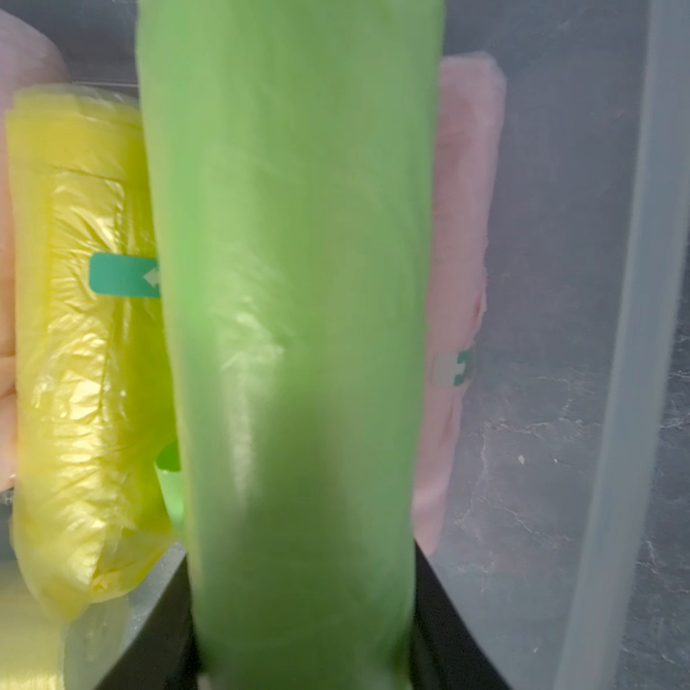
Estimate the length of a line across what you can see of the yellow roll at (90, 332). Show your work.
Actual size ≈ 13.6 cm
Opposite edges: (88, 88), (94, 601)
Size in the image = √((94 - 88)² + (601 - 88)²) = 513 px
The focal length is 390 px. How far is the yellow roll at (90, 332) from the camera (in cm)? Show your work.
Distance = focal length × actual size / size in the image = 390 × 13.6 / 513 = 10.3 cm
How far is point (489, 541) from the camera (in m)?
0.17
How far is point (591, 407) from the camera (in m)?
0.17
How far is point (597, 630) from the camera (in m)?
0.18
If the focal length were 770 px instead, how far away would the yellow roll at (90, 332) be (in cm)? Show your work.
Distance = focal length × actual size / size in the image = 770 × 13.6 / 513 = 20.4 cm
